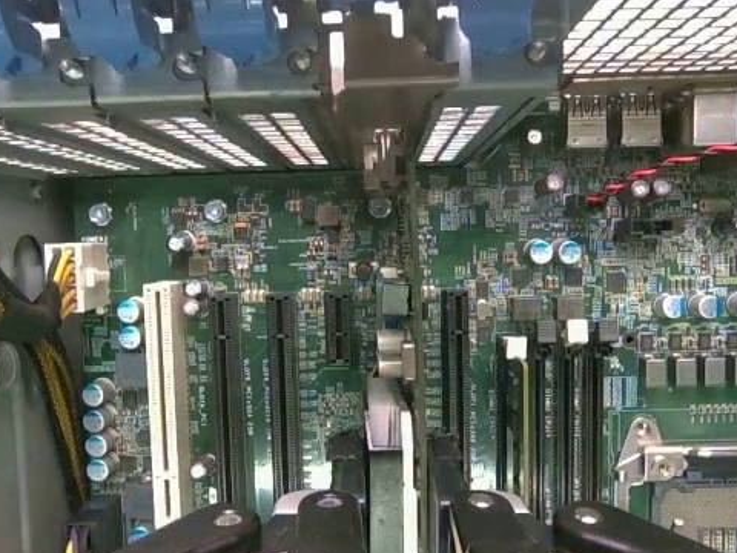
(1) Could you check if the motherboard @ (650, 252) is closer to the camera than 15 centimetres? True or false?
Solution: False
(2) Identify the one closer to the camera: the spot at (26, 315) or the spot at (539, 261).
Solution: spot at (26, 315)
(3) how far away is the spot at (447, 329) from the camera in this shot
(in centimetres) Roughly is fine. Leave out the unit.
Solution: 21
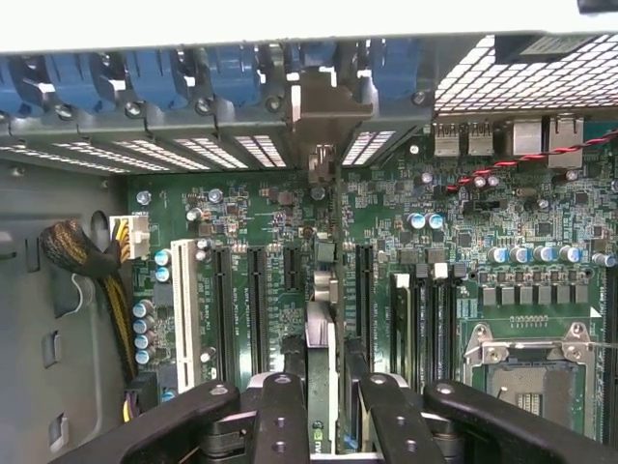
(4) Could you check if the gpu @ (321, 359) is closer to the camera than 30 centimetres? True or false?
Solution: True
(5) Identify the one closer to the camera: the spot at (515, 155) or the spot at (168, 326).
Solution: spot at (515, 155)
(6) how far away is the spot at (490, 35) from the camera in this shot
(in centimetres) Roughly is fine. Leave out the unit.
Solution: 7
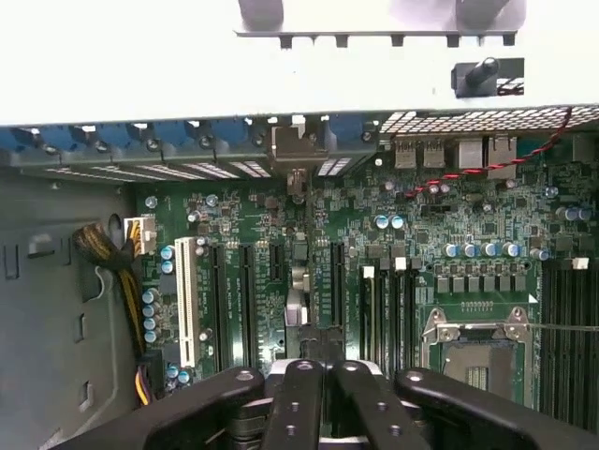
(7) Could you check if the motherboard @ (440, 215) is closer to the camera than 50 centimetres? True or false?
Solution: True
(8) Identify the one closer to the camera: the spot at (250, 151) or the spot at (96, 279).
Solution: spot at (250, 151)
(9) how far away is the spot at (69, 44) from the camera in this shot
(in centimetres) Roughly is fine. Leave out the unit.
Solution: 10
